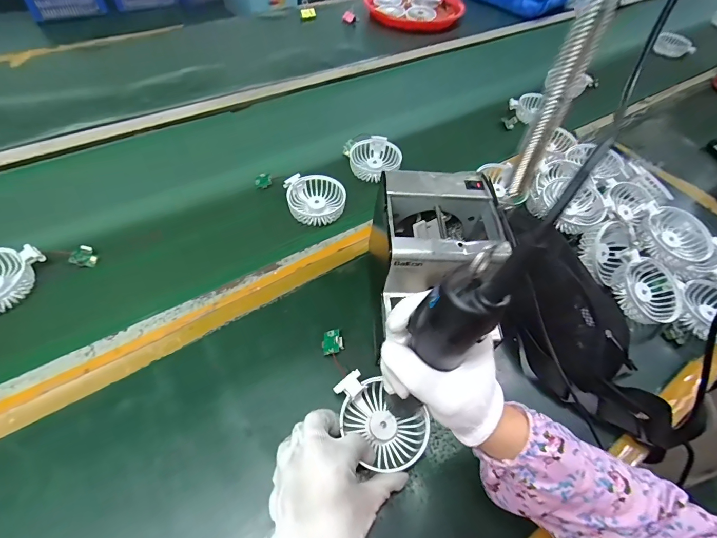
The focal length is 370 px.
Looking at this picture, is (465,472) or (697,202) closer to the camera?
(465,472)

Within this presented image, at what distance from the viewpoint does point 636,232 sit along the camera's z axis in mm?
511

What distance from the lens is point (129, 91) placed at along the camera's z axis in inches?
28.40

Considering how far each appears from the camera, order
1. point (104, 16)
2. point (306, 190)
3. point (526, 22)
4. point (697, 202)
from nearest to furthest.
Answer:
point (306, 190), point (697, 202), point (526, 22), point (104, 16)

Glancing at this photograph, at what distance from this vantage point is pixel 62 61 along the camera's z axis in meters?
0.803

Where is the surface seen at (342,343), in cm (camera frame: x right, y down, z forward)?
(-2.0, 8.9, 44.4)

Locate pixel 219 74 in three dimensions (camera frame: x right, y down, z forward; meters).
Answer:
(-0.300, -0.421, 0.797)

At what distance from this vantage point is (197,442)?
0.381 m

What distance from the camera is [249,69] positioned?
0.814 meters

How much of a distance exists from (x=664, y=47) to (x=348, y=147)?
2.563ft

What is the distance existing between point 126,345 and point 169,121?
0.461 m

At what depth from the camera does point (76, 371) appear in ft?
1.332

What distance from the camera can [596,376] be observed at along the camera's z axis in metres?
0.427

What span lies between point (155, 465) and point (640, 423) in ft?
1.695

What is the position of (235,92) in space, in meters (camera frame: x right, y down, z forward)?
(-0.256, -0.365, 0.764)

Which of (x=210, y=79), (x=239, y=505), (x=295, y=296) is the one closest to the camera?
(x=239, y=505)

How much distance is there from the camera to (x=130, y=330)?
0.444 metres

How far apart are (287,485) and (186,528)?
0.112 meters

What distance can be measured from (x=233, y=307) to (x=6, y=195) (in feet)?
1.505

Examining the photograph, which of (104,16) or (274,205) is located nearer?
(274,205)

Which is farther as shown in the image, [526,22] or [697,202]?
[526,22]

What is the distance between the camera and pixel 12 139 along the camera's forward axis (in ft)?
2.070

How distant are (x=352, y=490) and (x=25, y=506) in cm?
30.9
